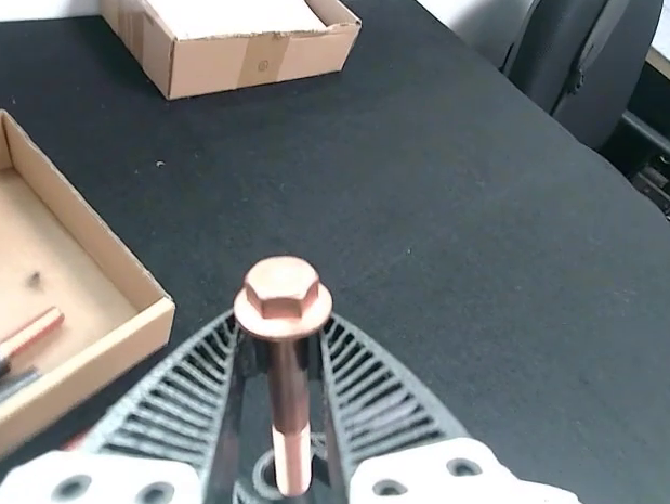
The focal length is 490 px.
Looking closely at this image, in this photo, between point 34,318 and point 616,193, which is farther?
point 616,193

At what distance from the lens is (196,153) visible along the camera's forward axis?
352mm

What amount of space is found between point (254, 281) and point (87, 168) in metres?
0.26

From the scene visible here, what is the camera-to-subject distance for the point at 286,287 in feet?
0.36

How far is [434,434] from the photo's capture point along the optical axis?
87 millimetres

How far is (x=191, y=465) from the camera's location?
0.08 meters

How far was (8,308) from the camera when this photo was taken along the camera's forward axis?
0.803 ft

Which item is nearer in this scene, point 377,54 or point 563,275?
point 563,275

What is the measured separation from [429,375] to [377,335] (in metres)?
0.04

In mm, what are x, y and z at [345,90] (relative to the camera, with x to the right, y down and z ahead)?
(10, -150, 453)

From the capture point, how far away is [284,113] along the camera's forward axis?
407 millimetres

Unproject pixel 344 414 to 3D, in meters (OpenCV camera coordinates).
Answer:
(0.002, 0.031, 0.092)

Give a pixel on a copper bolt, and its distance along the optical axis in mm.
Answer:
[280,305], 109 mm

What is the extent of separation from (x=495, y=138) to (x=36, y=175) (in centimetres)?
37.7

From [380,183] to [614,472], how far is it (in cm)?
23.8

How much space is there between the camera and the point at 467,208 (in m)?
0.39

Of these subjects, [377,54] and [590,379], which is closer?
[590,379]

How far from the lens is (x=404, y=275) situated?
0.33 meters
